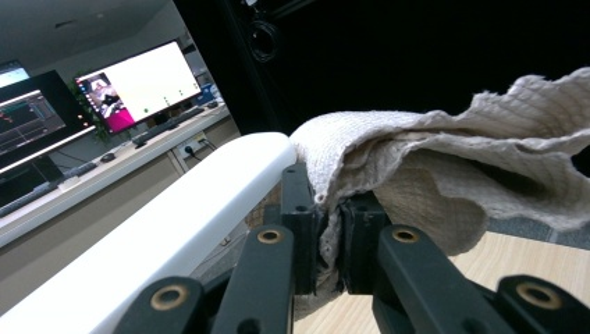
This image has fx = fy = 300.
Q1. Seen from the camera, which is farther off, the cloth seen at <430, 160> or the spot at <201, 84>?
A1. Probably the spot at <201, 84>.

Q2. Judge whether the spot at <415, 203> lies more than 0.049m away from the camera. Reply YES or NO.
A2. YES

